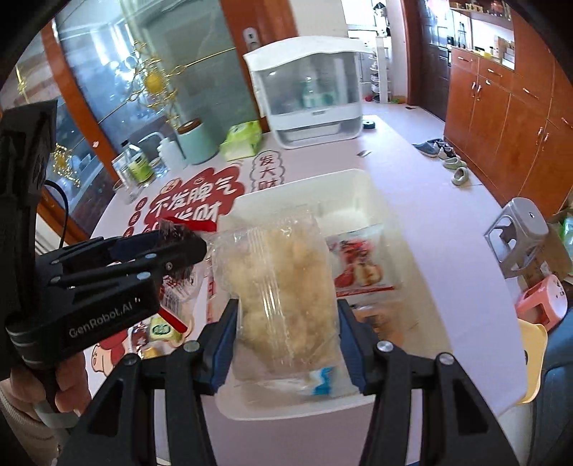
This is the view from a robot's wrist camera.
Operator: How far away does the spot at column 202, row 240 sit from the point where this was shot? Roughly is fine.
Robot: 142 mm
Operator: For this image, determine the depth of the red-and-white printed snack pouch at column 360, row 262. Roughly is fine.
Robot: 262 mm
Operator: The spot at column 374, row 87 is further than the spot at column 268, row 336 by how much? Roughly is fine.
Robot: 2166 mm
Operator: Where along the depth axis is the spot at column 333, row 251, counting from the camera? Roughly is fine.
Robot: 298 mm
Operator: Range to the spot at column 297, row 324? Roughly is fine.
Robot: 89 mm
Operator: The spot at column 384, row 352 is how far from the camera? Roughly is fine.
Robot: 68 mm
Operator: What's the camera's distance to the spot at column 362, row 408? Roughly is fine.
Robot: 202 mm
